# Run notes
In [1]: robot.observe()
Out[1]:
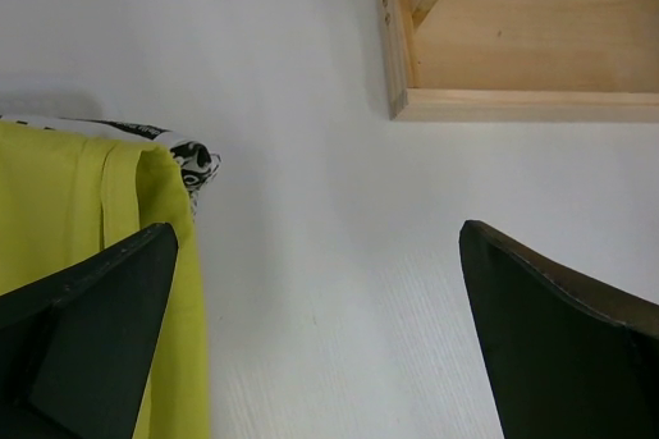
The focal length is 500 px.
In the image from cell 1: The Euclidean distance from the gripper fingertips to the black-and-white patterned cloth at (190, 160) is 7 inches.
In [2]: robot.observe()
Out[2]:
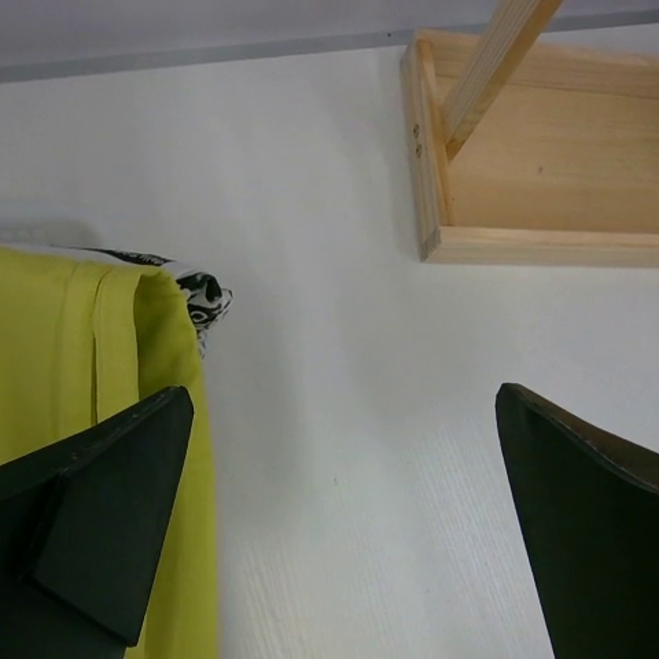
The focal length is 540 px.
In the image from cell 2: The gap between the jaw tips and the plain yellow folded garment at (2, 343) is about 6 inches.
